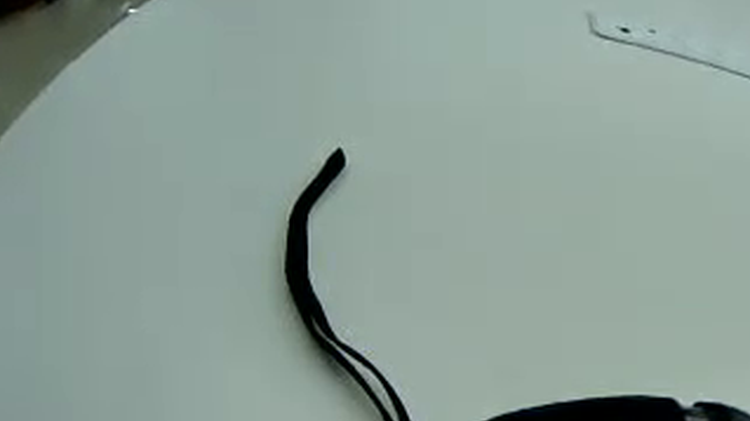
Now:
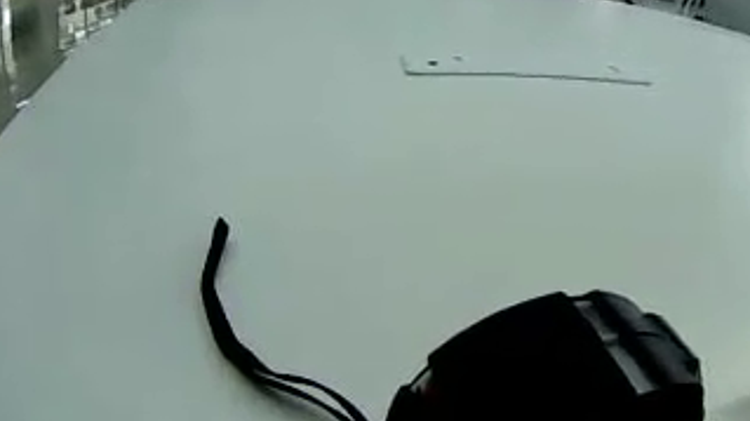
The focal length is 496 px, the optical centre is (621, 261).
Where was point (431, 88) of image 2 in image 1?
[611, 56]
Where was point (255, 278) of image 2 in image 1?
[353, 211]
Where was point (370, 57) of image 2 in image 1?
[556, 8]
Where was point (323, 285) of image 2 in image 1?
[420, 243]
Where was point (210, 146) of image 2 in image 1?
[356, 60]
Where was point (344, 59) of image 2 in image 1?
[527, 4]
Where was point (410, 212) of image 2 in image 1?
[543, 188]
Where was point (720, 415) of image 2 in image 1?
out of view
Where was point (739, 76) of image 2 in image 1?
out of view
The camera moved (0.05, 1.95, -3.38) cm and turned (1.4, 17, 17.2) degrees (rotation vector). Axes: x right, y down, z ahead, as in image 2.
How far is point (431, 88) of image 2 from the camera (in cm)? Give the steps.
Same point in image 1: (611, 56)
Lens distortion: too large to triangulate
Depth ≈ 39.6 cm
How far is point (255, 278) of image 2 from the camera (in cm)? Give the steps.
Same point in image 1: (353, 211)
Lens distortion: too large to triangulate
Depth ≈ 18.6 cm
